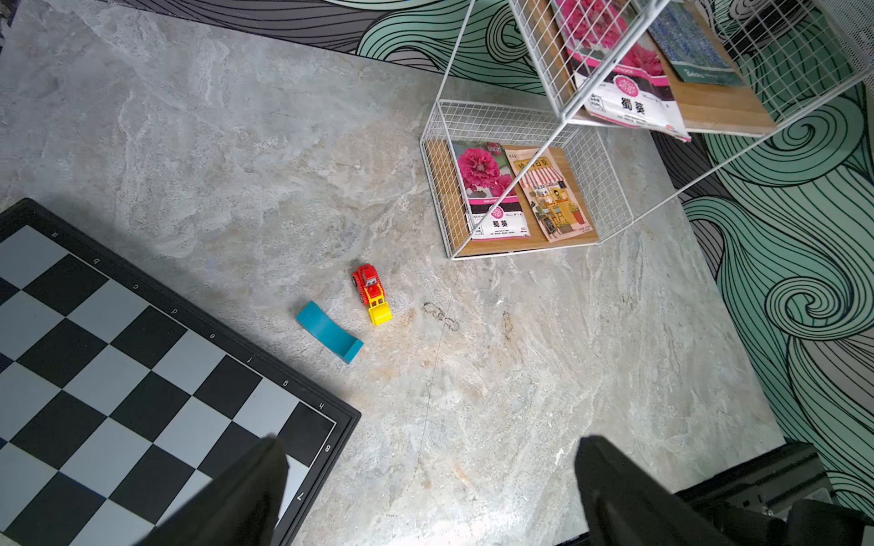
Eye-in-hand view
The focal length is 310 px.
**How far in front of the end effector tip, along its axis, is the chessboard at (141, 395)? I need it in inches. Just the number.**
5.1

**How much farther forward along the tool axis is the red-yellow toy vehicle at (365, 277) than the fingertips? I need it in inches. Just the number.**
10.6

**In which direction and by how much should the end effector translate sideways to align with the red-yellow toy vehicle at (365, 277)? I need it in inches.**
left: 3.1

**what sideways move puts the gripper in line with the chessboard at (141, 395)? I need it in inches.**
left: 9.8

